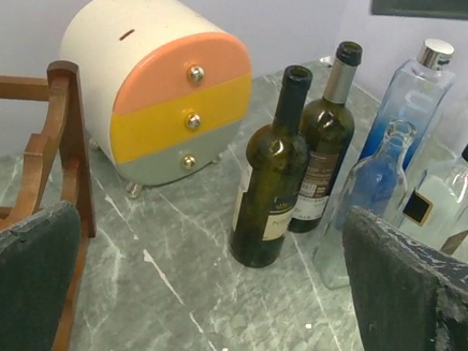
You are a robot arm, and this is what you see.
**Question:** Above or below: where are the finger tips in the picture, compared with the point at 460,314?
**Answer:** In the picture, the finger tips are above the point at 460,314.

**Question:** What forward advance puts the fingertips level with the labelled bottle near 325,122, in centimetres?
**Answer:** Looks like 31.3 cm.

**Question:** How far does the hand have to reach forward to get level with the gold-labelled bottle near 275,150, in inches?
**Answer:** 9.9 in from the fingertips.

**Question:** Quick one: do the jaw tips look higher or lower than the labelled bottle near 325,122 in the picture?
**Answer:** In the picture, the jaw tips appear lower than the labelled bottle near 325,122.

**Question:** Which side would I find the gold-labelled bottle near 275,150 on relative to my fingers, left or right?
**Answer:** I'm going with right.

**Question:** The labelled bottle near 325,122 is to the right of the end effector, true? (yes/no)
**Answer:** yes

